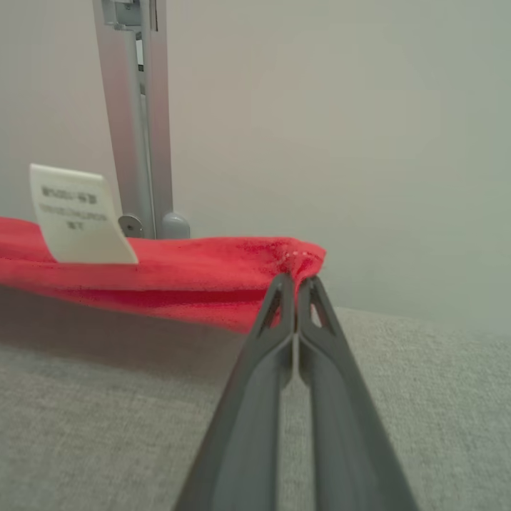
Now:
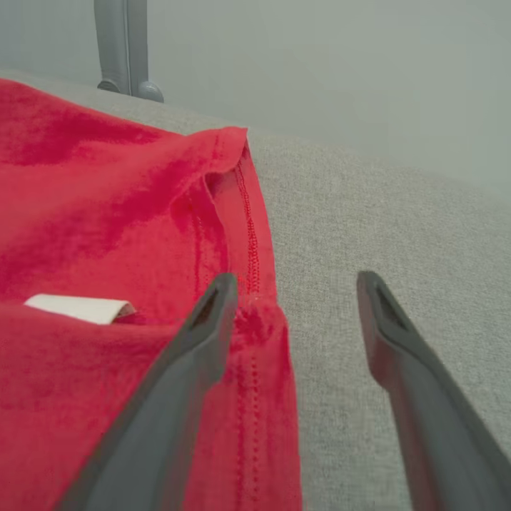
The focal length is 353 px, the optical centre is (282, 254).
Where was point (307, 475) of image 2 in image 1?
out of view
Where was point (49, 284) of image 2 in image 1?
out of view
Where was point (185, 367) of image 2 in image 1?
on the gripper
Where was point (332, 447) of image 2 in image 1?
out of view
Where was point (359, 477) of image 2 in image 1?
out of view
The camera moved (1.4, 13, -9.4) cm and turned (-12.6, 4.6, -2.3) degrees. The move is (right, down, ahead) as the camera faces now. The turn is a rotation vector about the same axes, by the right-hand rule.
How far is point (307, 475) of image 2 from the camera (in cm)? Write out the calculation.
In image 1: out of view, so can't triangulate
Depth by eye ≈ 12.2 cm
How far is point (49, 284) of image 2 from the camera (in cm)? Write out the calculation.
In image 1: out of view, so can't triangulate
Depth by eye ≈ 14.2 cm
